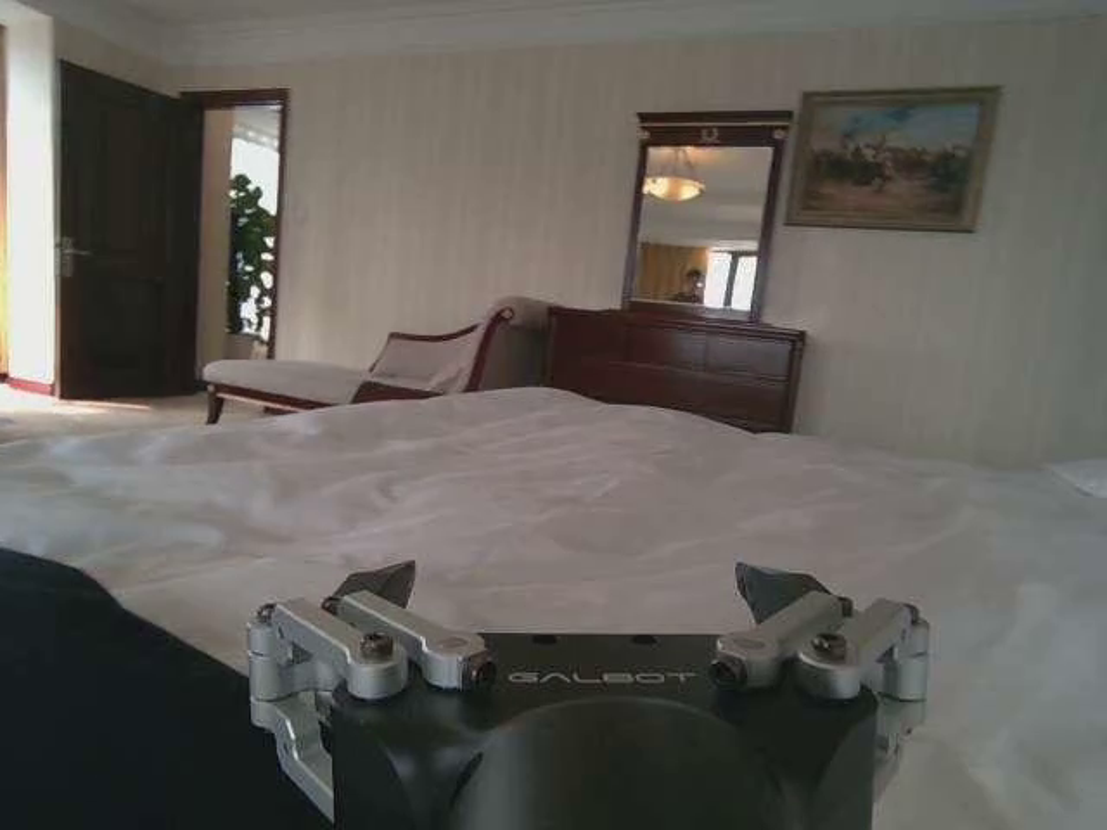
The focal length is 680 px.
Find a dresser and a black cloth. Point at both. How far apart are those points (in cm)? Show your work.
Dresser: pixel (723, 370), depth ≈ 296.3 cm
Black cloth: pixel (128, 734), depth ≈ 24.2 cm
Difference in the image plane ≈ 98.7 cm
Depth difference = 296.3 - 24.2 = 272.1 cm
Distance = sqrt(difference in the image plane^2 + depth difference^2) = sqrt(98.7^2 + 272.1^2) = 289.4 cm
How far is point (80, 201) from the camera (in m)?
3.990
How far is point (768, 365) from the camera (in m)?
2.891
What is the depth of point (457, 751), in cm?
10.9
